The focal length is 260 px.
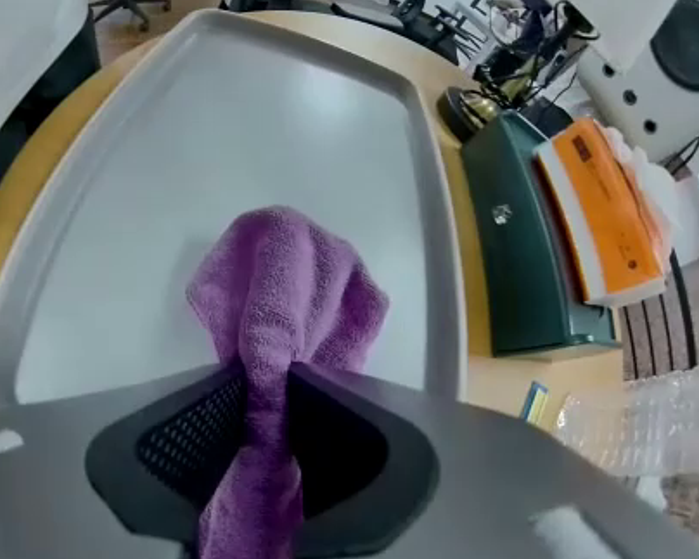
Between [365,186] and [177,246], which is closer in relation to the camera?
[177,246]

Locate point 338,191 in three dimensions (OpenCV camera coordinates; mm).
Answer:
(-6, -62, 179)

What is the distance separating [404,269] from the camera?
0.609 ft

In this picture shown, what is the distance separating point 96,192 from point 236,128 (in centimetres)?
10.6

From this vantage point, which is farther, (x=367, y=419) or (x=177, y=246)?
(x=177, y=246)

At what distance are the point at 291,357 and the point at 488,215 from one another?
0.238 meters

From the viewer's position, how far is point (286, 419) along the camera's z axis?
10.6 centimetres

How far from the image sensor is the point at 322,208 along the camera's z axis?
0.170 metres

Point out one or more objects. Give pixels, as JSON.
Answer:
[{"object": "soft purple terry cloth", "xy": [284, 279]}]

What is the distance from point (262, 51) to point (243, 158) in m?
0.147

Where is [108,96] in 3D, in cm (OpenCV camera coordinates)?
(-18.5, -14.6, 11.7)

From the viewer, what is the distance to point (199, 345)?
11.7cm

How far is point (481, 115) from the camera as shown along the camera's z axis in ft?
1.002

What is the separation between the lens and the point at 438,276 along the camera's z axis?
0.187 meters

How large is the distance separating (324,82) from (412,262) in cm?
18.7

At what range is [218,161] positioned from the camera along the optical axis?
0.143 meters

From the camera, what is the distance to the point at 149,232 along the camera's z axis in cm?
11.4

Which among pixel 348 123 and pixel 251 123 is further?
pixel 348 123
